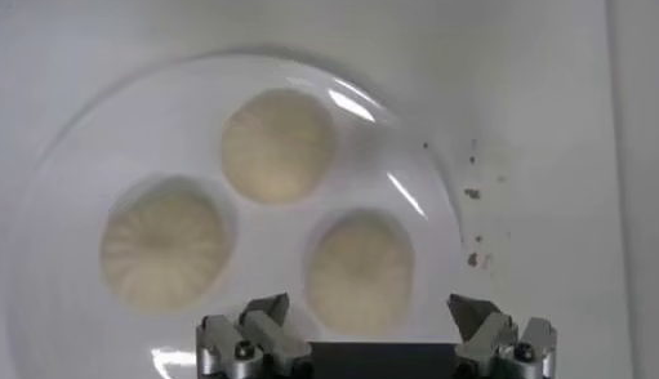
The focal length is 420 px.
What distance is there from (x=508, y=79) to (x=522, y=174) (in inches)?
3.47

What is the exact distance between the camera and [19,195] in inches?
12.11

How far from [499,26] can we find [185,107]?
0.29 m

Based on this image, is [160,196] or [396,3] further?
[396,3]

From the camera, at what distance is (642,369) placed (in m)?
0.35

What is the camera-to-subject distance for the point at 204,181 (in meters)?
0.32

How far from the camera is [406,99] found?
14.19 inches

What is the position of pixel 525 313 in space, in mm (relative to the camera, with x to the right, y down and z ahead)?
(166, 105, 345)

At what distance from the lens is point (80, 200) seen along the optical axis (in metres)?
0.30

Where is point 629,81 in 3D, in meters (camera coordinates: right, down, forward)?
(0.281, -0.101, 0.381)

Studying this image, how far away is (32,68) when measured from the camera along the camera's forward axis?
0.32 metres

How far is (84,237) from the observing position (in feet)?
0.98

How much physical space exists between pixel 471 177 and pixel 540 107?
98 millimetres

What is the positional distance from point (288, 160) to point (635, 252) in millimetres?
320

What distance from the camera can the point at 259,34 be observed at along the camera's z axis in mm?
350

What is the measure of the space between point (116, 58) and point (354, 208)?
215 mm

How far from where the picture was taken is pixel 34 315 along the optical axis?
0.29m

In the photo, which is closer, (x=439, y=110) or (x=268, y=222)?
(x=268, y=222)

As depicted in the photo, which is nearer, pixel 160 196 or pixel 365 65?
pixel 160 196

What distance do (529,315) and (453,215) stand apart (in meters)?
0.11

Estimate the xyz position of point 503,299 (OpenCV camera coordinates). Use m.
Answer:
(0.147, 0.093, 0.345)
